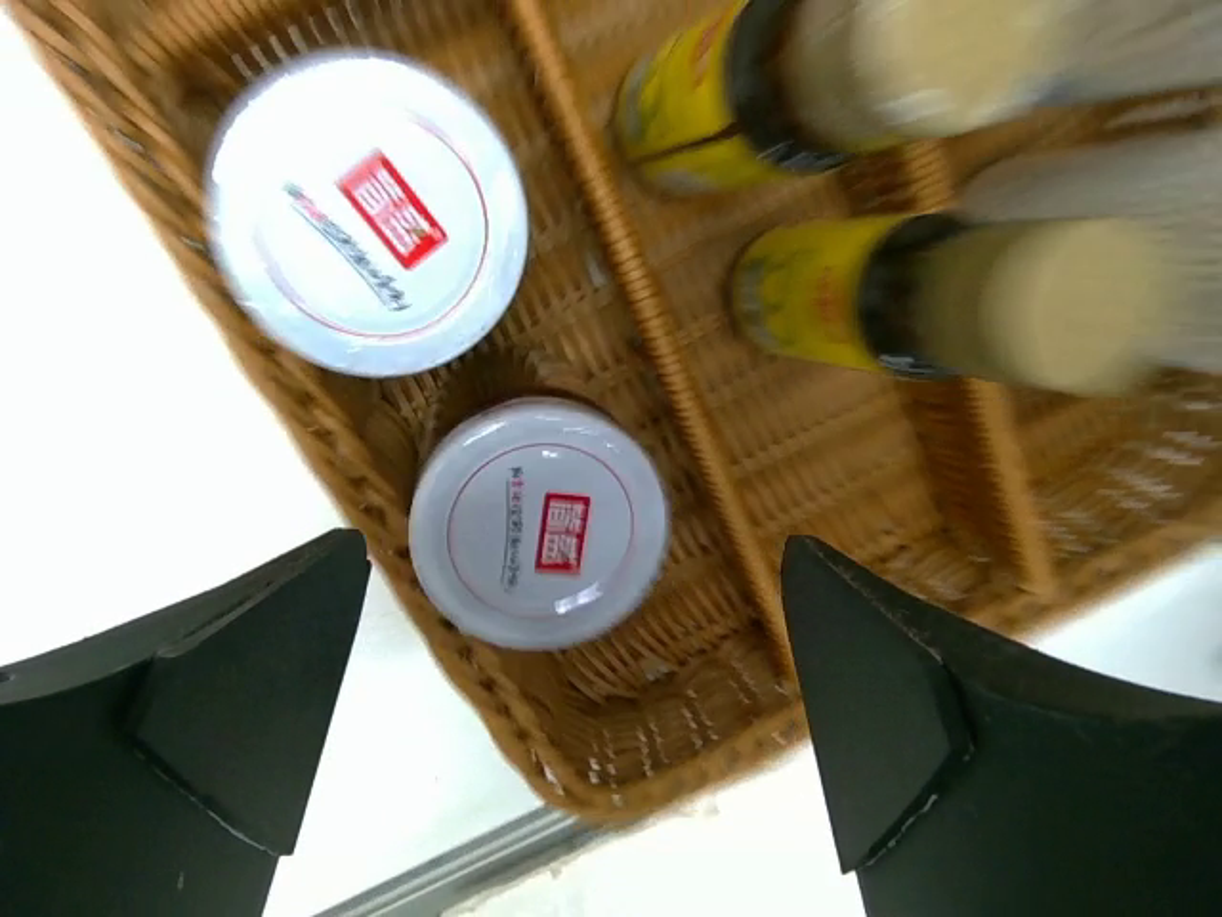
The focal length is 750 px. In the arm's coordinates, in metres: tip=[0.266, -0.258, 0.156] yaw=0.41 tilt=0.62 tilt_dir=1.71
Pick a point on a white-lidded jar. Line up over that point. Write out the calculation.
White-lidded jar: pixel (367, 199)
Where the gripper would land: (552, 502)
Gap right in the image: about -0.036 m
Gap up in the image: about 0.067 m
Image right, in the arm's axes = (cos(yaw), sin(yaw)) = (cos(0.41), sin(0.41)) = (0.917, 0.399)
Image up, in the arm's axes = (-sin(yaw), cos(yaw)) = (-0.399, 0.917)
Move = gap right * image right + gap up * image up = -0.036 * (0.917, 0.399) + 0.067 * (-0.399, 0.917) = (-0.060, 0.047) m
Goal = tip + move = (0.266, -0.258) + (-0.060, 0.047) = (0.206, -0.211) m
Length of the move = sqrt((-0.060)^2 + 0.047^2) = 0.076 m
Lined up already (within 0.02 m)? 0.076 >= 0.02, so no
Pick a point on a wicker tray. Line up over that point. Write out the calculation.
Wicker tray: pixel (1007, 505)
Where the gripper would land: (552, 502)
Gap right in the image: about 0.156 m
Gap up in the image: about -0.025 m
Image right, in the arm's axes = (cos(yaw), sin(yaw)) = (cos(0.41), sin(0.41)) = (0.917, 0.399)
Image up, in the arm's axes = (-sin(yaw), cos(yaw)) = (-0.399, 0.917)
Move = gap right * image right + gap up * image up = 0.156 * (0.917, 0.399) + (-0.025) * (-0.399, 0.917) = (0.153, 0.039) m
Goal = tip + move = (0.266, -0.258) + (0.153, 0.039) = (0.419, -0.219) m
Length of the move = sqrt(0.153^2 + 0.039^2) = 0.158 m
Lined up already (within 0.02 m)? 0.158 >= 0.02, so no
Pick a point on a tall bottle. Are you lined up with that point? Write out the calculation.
Tall bottle: pixel (774, 86)
Where the gripper would land: (552, 502)
Gap right in the image: about 0.036 m
Gap up in the image: about 0.085 m
Image right, in the arm's axes = (cos(yaw), sin(yaw)) = (cos(0.41), sin(0.41)) = (0.917, 0.399)
Image up, in the arm's axes = (-sin(yaw), cos(yaw)) = (-0.399, 0.917)
Move = gap right * image right + gap up * image up = 0.036 * (0.917, 0.399) + 0.085 * (-0.399, 0.917) = (-0.001, 0.092) m
Goal = tip + move = (0.266, -0.258) + (-0.001, 0.092) = (0.265, -0.166) m
Length of the move = sqrt((-0.001)^2 + 0.092^2) = 0.092 m
Lined up (within 0.02 m)? 0.092 >= 0.02, so no
